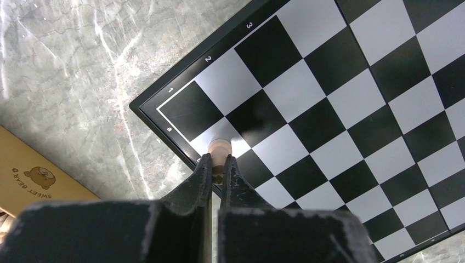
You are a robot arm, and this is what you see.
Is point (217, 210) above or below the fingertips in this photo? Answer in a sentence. In the photo, point (217, 210) is below the fingertips.
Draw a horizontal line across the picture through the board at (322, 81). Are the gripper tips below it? Yes.
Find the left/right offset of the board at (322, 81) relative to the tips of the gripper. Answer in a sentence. The left-right offset of the board at (322, 81) with respect to the end effector is 6.6 cm right.
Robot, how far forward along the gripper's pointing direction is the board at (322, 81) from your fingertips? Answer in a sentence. In the gripper's forward direction, the gap from the tips to the board at (322, 81) measures 4.5 cm.
